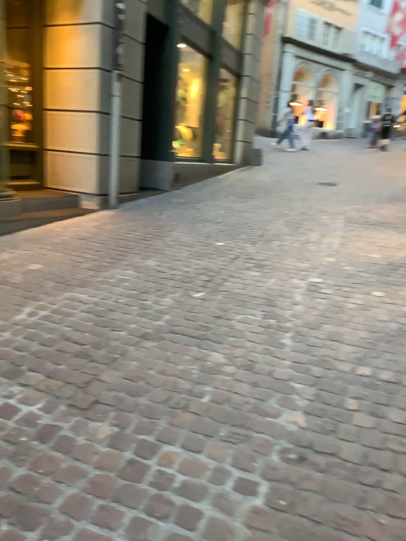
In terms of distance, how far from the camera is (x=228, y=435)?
68.3 inches

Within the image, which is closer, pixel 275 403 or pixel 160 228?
pixel 275 403

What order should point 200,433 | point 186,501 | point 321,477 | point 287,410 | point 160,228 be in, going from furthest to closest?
point 160,228
point 287,410
point 200,433
point 321,477
point 186,501

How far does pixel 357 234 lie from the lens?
4852mm

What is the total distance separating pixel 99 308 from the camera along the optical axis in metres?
2.80

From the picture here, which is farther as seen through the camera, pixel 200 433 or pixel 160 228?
pixel 160 228

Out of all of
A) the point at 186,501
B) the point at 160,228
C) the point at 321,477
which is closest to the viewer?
the point at 186,501

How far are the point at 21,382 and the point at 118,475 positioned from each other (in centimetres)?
75

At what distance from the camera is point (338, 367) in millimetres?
2254

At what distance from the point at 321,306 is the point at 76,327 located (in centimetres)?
159

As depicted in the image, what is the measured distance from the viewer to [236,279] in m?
3.43

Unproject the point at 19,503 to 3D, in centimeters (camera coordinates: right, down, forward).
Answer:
(-58, 75, 140)

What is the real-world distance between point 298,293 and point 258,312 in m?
0.48

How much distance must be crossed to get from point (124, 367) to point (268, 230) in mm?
3053

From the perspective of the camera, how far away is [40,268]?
3422 mm

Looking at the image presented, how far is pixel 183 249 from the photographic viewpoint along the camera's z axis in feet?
13.4

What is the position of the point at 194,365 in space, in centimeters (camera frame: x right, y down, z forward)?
(-4, 50, 222)

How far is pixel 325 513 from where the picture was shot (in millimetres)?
1413

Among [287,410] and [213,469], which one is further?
[287,410]

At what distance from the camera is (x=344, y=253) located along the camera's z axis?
417 centimetres

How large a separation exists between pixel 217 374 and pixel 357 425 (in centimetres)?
66

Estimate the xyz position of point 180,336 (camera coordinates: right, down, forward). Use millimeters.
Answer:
(-127, 404, 2512)

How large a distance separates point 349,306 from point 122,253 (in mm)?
1932
